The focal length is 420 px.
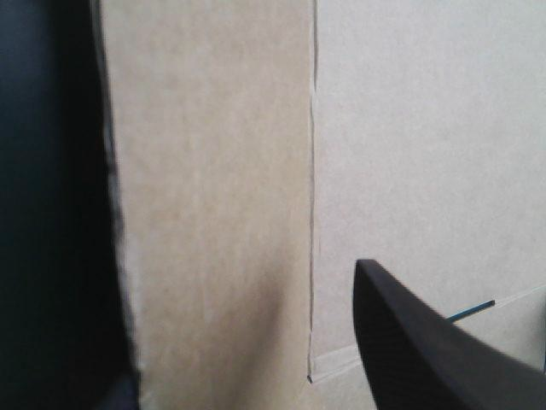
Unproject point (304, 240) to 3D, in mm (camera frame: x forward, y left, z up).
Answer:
(160, -13, -22)

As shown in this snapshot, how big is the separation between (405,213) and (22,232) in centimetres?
14.8

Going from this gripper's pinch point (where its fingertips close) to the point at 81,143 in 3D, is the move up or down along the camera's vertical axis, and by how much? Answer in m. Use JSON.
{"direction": "up", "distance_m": 0.042}

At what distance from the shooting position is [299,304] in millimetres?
163

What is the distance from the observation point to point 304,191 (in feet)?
0.515

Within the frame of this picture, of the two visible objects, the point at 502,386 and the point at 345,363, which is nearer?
the point at 502,386

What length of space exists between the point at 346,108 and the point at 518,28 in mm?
112

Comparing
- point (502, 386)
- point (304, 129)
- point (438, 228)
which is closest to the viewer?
point (502, 386)

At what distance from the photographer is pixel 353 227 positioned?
0.573 feet

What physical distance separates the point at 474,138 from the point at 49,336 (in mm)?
192

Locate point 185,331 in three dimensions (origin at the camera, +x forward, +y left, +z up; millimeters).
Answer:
(88, 17, -31)

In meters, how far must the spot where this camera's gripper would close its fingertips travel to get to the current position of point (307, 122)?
0.063

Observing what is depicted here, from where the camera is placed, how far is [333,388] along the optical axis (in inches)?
7.24

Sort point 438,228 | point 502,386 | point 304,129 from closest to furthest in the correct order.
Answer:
point 502,386
point 304,129
point 438,228

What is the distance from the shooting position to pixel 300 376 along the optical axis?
17.1 centimetres

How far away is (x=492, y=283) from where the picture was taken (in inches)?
9.18

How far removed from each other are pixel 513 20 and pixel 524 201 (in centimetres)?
9.7

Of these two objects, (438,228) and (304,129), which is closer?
(304,129)

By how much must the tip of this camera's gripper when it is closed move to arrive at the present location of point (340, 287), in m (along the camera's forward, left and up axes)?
(0.056, -0.028, -0.012)

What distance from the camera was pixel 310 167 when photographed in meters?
0.158

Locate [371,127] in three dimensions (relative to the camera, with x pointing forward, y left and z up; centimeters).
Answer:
(17.0, -4.1, 2.3)

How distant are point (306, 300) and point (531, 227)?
0.516ft

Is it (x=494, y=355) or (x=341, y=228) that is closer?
(x=494, y=355)

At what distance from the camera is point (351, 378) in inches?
7.43

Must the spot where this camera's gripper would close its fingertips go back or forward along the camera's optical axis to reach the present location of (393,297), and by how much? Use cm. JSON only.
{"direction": "back", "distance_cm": 2.7}

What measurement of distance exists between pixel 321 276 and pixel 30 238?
0.106 metres

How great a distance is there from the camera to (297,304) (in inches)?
6.34
